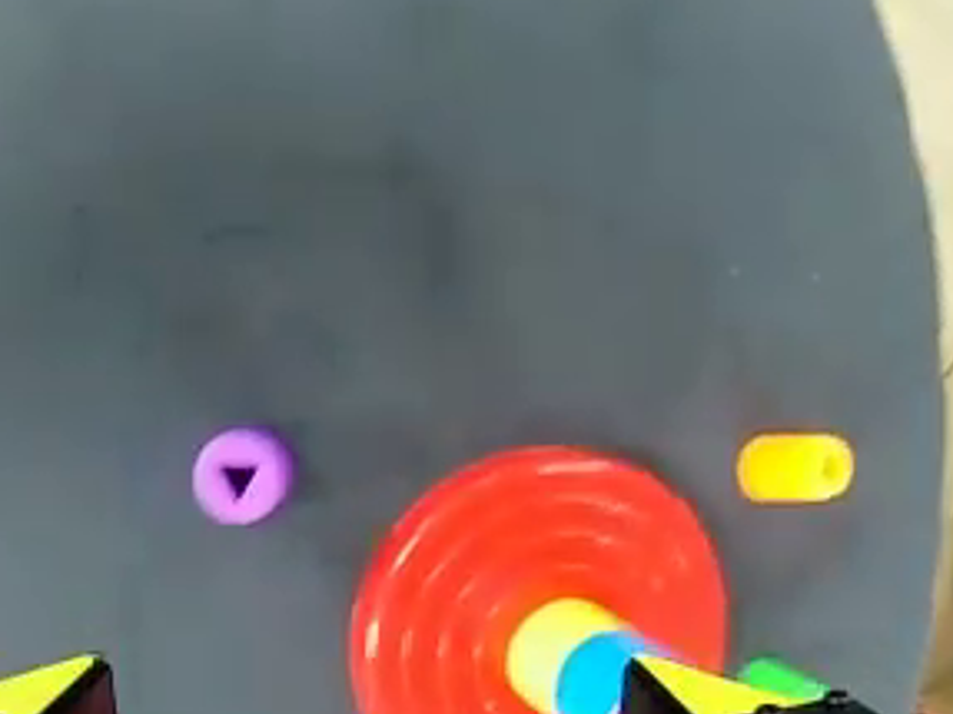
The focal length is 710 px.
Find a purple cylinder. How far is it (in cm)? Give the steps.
Location: (237, 479)
Edges: (194, 476), (293, 476)
Size in pixels = 293 - 194 = 99 px
True size ~ 3.4 cm
Distance = focal length * true size / size in pixels = 710 * 3.4 / 99 = 24.4 cm
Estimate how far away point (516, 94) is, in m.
0.305
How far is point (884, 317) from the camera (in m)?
0.321
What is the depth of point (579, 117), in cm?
30.7
